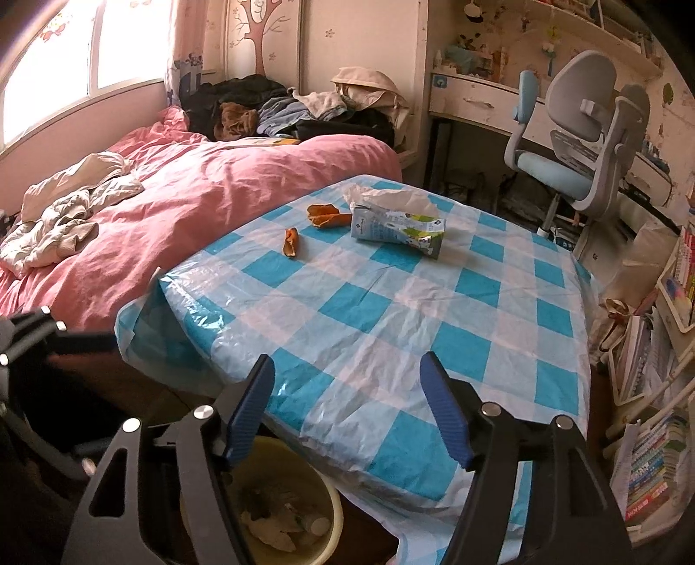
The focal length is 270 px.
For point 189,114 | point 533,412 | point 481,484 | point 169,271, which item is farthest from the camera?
point 189,114

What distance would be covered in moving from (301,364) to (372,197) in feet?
0.852

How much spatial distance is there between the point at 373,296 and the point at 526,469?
225 mm

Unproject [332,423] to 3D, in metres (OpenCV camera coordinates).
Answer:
(-0.010, 0.093, 0.174)

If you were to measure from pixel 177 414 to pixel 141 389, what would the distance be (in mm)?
109

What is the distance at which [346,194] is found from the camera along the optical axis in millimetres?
406

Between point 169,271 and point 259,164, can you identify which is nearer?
point 169,271

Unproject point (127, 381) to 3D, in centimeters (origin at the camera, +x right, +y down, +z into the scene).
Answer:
(-29.8, 12.1, 25.6)

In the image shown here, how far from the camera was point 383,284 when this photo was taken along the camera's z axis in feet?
0.983

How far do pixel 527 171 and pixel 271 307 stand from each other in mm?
853

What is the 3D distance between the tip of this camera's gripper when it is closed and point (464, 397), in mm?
62

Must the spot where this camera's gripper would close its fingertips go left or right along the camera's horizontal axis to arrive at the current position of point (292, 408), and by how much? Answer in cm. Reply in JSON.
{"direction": "left", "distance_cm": 4.2}

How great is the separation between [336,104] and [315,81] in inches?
17.58

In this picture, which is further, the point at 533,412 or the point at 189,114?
the point at 189,114

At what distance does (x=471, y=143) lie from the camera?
1.301 metres

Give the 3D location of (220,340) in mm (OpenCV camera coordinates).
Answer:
(-116, 44, 224)

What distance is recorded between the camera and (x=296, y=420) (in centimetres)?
18.0

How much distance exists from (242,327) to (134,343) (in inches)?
5.90

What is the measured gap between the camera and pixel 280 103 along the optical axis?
89.4 cm

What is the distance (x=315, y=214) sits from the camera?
402 mm

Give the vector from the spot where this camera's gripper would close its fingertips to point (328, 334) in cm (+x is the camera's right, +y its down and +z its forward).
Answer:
(-1.8, 0.2, 11.0)

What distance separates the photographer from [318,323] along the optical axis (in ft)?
0.817

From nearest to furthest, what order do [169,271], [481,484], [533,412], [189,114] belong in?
[481,484] → [533,412] → [169,271] → [189,114]

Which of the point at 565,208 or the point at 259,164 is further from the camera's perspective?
the point at 565,208

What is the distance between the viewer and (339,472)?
17.0cm

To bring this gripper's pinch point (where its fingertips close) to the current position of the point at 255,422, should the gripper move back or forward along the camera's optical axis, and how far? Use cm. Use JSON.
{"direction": "back", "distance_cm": 4.6}

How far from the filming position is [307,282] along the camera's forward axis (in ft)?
0.962
